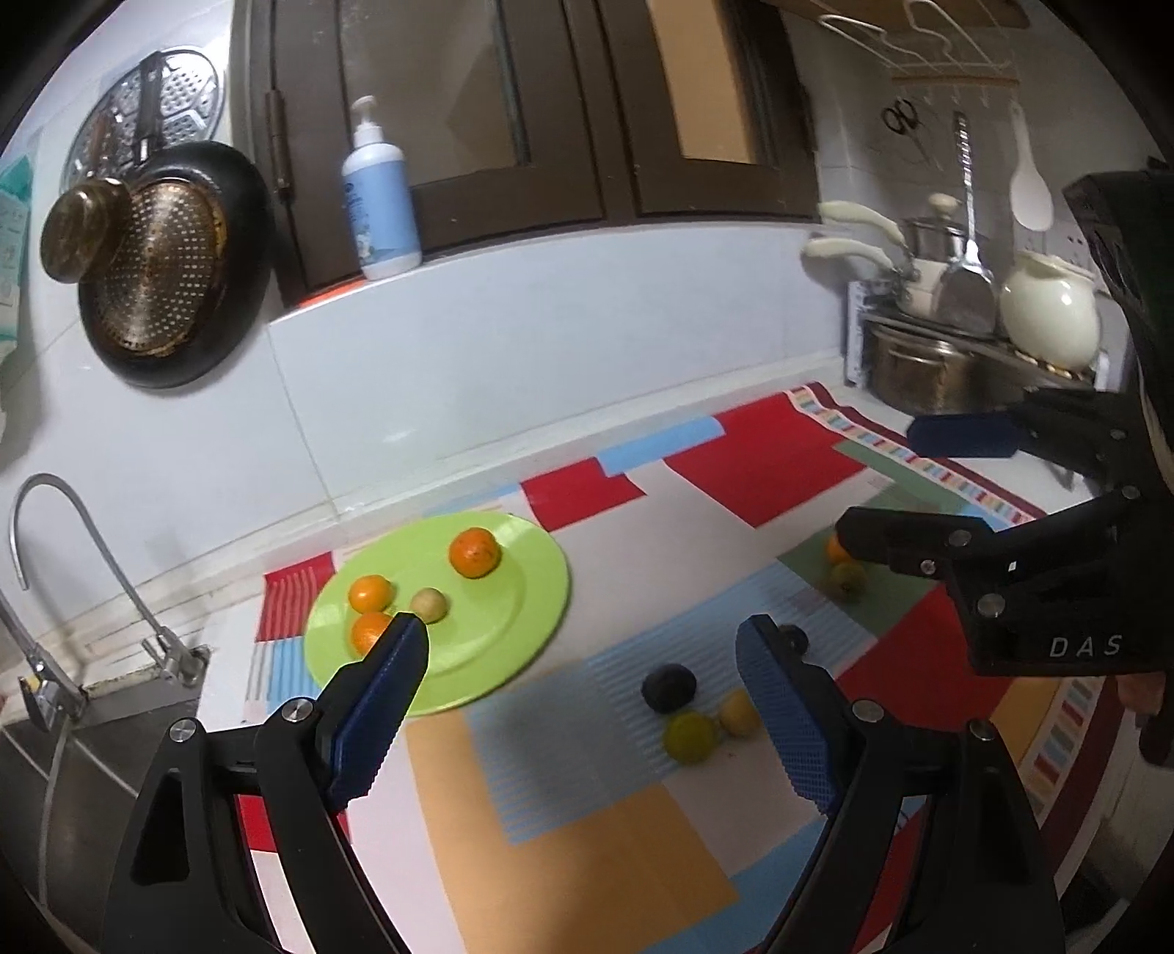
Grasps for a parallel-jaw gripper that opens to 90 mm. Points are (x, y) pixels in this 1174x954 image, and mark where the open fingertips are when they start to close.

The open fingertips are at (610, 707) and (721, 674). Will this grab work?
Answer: Yes

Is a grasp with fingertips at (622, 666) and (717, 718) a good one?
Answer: No

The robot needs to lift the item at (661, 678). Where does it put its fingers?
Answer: [[624, 719], [711, 676]]

